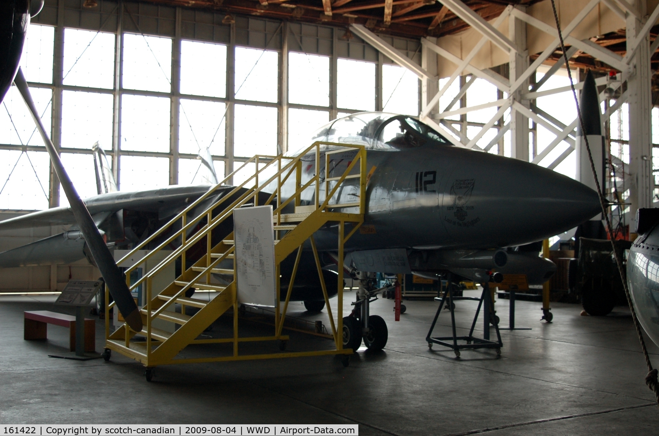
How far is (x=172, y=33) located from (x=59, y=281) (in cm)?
920

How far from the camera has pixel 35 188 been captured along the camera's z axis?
18.5 metres

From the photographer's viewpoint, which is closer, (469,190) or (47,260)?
(469,190)

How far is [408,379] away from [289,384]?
1.24 metres

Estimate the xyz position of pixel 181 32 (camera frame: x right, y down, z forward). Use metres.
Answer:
(-5.18, -6.50, 20.20)

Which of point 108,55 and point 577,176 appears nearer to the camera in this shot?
point 577,176

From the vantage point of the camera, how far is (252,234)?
20.6 ft

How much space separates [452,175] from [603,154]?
902cm

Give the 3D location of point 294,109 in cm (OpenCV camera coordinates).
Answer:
(-130, -405, 2159)

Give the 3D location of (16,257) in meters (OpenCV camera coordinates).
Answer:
(-7.83, 0.99, 14.48)

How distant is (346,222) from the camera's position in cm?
689

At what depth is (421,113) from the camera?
21953mm

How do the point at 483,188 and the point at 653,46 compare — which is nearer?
the point at 483,188

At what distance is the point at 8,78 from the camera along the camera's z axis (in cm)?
233

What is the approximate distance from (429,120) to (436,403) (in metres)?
18.0

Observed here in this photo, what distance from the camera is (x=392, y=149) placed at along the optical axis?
6.90 m

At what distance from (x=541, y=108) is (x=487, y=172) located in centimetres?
2241

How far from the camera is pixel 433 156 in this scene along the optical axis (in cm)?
629

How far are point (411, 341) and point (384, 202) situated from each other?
10.3 ft

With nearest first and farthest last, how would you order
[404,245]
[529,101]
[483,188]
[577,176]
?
[483,188], [404,245], [577,176], [529,101]

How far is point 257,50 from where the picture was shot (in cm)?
2127

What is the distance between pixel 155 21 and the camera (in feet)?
65.5

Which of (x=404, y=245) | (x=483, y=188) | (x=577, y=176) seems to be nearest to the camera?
(x=483, y=188)
